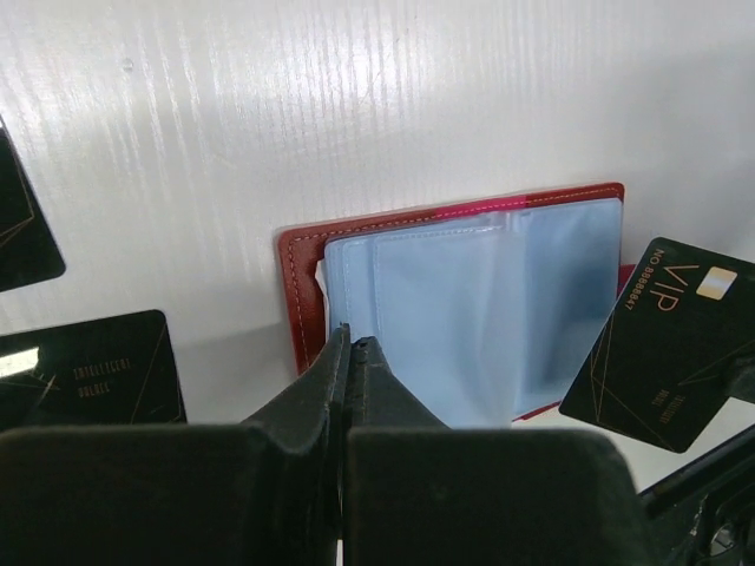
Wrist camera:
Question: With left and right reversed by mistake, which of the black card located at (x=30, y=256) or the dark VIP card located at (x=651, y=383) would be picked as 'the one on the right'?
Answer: the black card

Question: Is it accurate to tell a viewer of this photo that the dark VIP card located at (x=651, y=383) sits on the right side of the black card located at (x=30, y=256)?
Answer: yes

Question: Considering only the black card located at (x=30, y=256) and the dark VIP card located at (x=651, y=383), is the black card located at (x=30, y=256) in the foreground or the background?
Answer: the foreground

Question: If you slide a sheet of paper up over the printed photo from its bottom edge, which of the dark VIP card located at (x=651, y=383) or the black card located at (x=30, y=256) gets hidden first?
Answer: the dark VIP card

